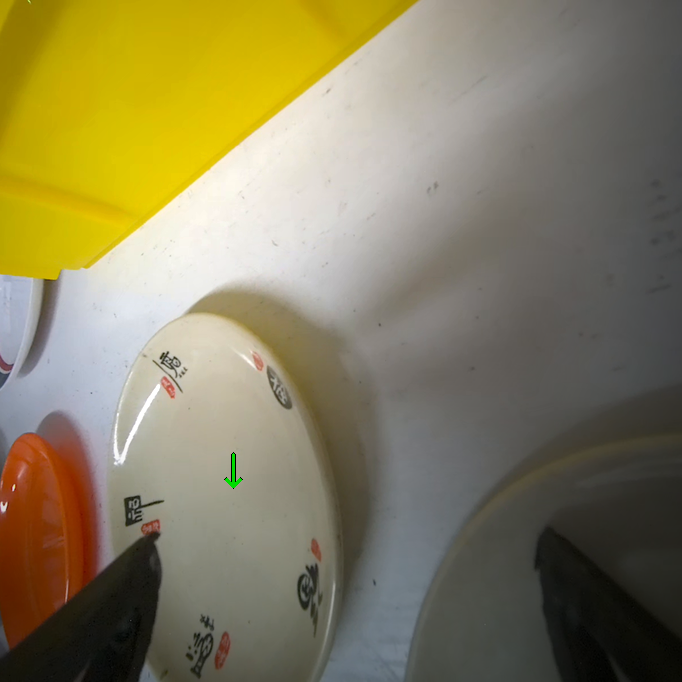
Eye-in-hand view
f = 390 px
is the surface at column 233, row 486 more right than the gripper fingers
no

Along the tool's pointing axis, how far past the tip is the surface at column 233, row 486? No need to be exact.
62mm

